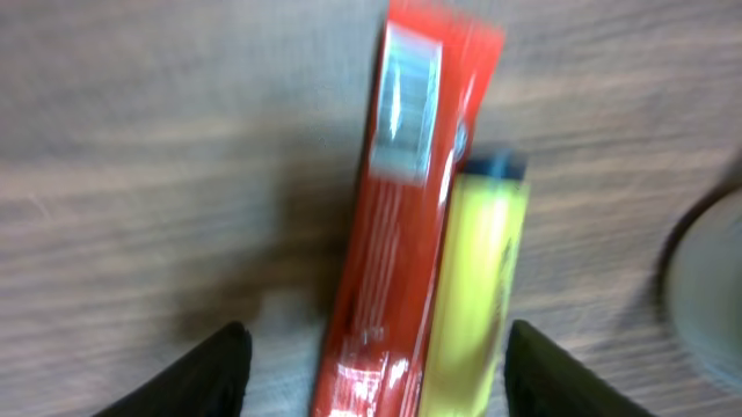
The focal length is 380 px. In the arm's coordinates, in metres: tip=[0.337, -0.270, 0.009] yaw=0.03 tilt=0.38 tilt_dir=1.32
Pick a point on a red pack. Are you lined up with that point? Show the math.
Red pack: at (438, 50)
Spot straight below the gripper: (366, 333)
Gap right in the image ~ 0.018 m
Gap up in the image ~ 0.075 m
Image right, in the arm's axes = (cos(yaw), sin(yaw)) = (cos(0.03), sin(0.03)) = (1.000, 0.030)
Image up, in the arm's axes = (-sin(yaw), cos(yaw)) = (-0.030, 1.000)
Move = gap right * image right + gap up * image up = 0.018 * (1.000, 0.030) + 0.075 * (-0.030, 1.000) = (0.016, 0.076) m
Goal = tip + move = (0.337, -0.270) + (0.016, 0.076) = (0.353, -0.194) m
Distance to move = sqrt(0.016**2 + 0.076**2) = 0.078 m
Lined up (within 0.02 m)? 0.078 >= 0.02, so no
